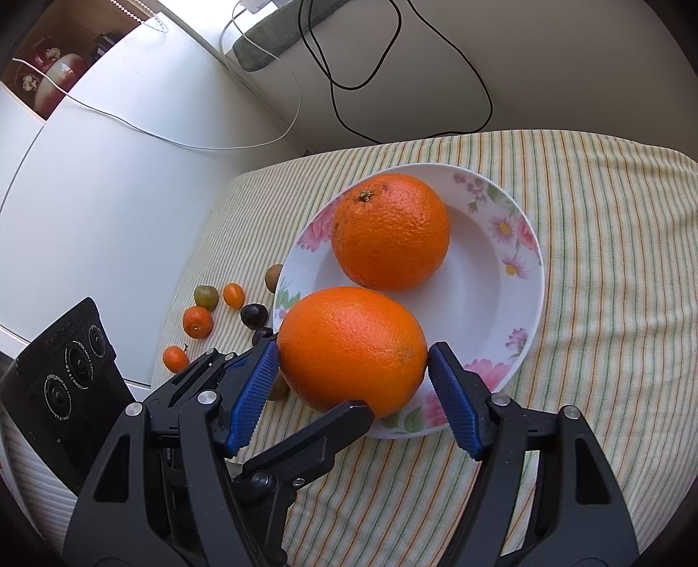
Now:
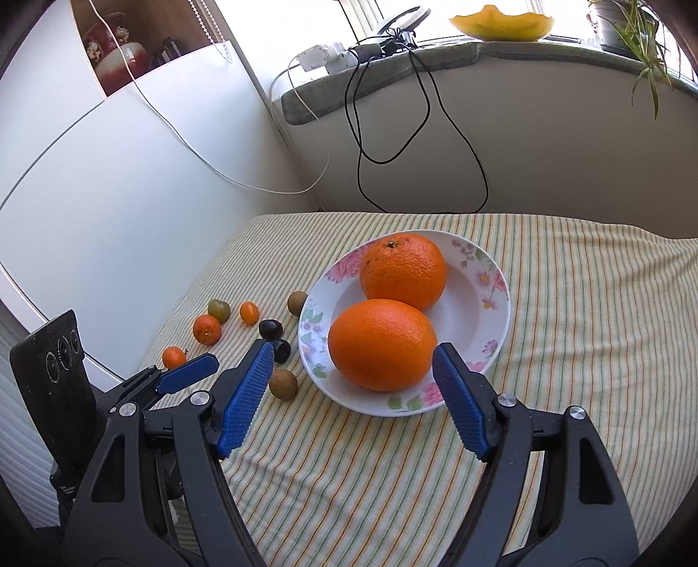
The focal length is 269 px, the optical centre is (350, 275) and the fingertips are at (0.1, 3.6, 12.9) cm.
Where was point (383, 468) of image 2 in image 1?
[387, 482]
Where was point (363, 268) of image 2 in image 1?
[333, 234]
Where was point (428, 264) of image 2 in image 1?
[418, 220]
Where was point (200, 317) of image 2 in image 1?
[188, 310]
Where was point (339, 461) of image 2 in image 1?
[340, 472]
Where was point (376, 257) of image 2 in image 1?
[345, 218]
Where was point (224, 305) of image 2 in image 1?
[210, 289]
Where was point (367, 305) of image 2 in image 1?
[324, 300]
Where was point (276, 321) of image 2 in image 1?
[258, 304]
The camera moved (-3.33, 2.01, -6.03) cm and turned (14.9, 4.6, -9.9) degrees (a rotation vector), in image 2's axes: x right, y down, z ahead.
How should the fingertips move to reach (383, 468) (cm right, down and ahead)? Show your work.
In image 1: (387, 482)
Lens distortion: too large to triangulate
Depth by eye ≈ 14.9 cm
Right of the camera ≈ 2.3 cm
Down from the camera ≈ 13.4 cm
From the fingertips = (right, down, depth) - fingertips = (2.3, 13.4, 14.9) - (0.1, 3.6, 12.9) = (2.2, 9.8, 2.0) cm
Between the fingers? no
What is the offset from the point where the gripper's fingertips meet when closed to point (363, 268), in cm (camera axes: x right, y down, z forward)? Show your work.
In image 1: (333, 234)
Lens distortion: small
Without the rotation = (333, 234) rotated by (-14.9, -4.6, 9.9) degrees = (313, 300)
Shift in x = 313 - 363 = -50 px
Pixels from centre = 313 - 350 = -37 px
Depth = (focal length * move right - pixels from centre * move ahead) / shift = (269 * (-3.33) - (-37) * (-6.03)) / (-50) = (-895.77 - 223.11) / (-50) = -1118.88 / (-50) = 22.4 cm
Right of the camera = (x - centre x) * depth / focal length = (363 - 350) * 22.4 / 269 = 1.1 cm
Down from the camera = (y - centre y) * depth / focal length = (268 - 275) * 22.4 / 269 = -0.6 cm
From the fingertips = (right, down, depth) - fingertips = (1.1, -0.6, 22.4) - (0.1, 3.6, 12.9) = (1.0, -4.2, 9.5) cm
Between the fingers? no
